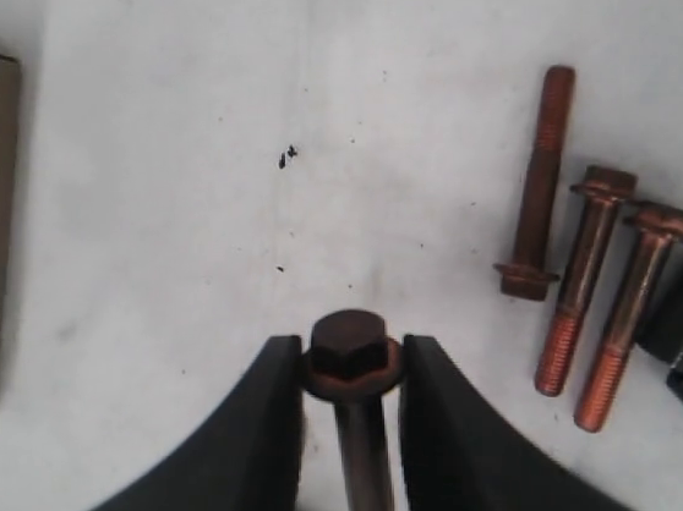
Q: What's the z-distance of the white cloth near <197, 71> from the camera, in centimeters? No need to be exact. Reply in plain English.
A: Depth: 24 cm.
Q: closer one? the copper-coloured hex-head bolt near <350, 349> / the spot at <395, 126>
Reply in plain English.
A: the copper-coloured hex-head bolt near <350, 349>
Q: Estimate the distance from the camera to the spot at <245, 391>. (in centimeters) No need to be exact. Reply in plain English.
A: Estimated at 9 cm.
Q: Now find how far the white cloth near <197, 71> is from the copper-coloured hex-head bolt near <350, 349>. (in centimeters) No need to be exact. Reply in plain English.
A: About 17 cm, straight-line.
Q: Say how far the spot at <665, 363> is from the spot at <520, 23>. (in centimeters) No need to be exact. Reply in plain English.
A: They're about 12 cm apart.
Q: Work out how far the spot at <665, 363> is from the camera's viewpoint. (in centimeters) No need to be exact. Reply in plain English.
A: Around 19 cm.
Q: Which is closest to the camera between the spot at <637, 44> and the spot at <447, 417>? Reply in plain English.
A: The nearer one is the spot at <447, 417>.
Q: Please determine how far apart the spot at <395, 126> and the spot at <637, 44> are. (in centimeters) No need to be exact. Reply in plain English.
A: It comes to 8 cm.
